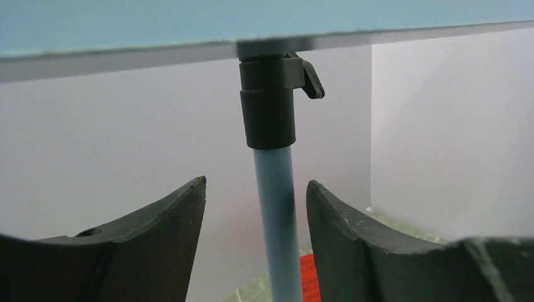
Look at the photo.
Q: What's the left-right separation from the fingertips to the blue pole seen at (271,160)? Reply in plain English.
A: From here, 0.9cm right.
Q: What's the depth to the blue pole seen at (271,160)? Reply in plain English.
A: 13.1cm, roughly.
